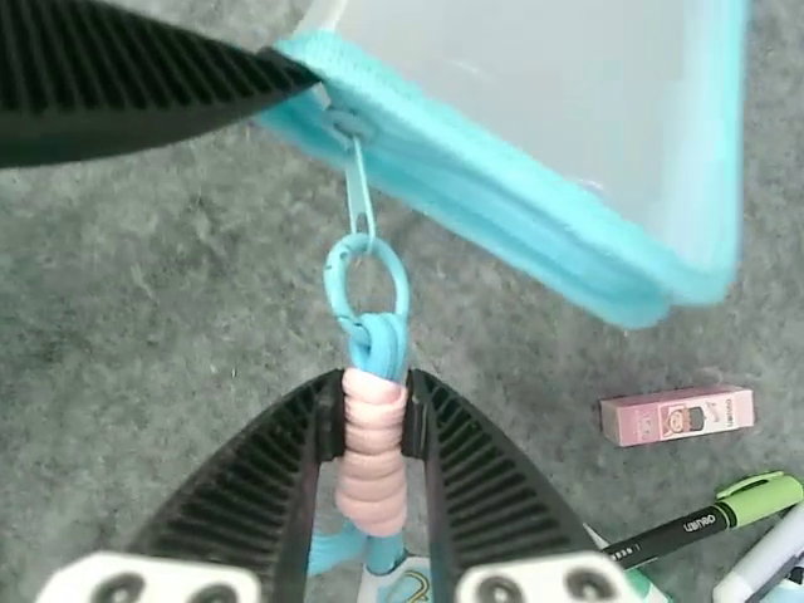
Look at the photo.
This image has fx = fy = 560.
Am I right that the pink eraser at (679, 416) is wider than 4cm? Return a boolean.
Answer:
False
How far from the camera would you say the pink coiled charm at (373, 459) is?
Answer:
12.5cm
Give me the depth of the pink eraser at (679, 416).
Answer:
22.9cm
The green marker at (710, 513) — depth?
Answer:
23.2cm
